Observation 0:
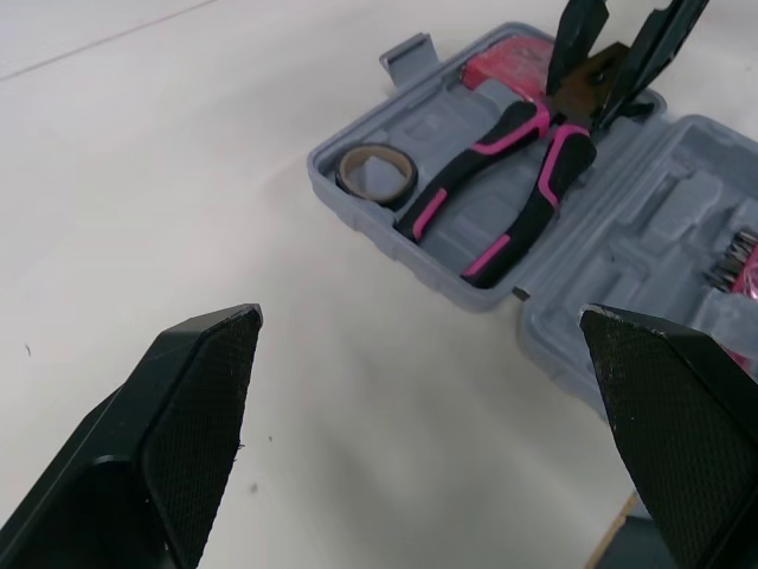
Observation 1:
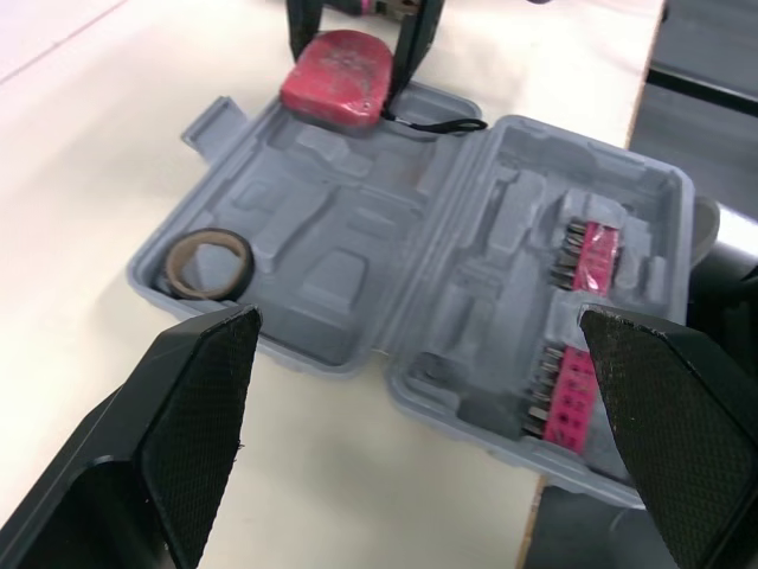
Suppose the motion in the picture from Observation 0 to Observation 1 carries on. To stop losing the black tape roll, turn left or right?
left
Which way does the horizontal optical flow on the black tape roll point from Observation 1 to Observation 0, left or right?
right
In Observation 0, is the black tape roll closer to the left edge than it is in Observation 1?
no
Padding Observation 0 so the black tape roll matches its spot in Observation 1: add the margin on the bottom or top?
top
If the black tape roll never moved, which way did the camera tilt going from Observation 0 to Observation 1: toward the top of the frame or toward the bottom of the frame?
toward the top of the frame
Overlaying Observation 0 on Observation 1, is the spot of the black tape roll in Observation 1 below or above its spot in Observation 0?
below
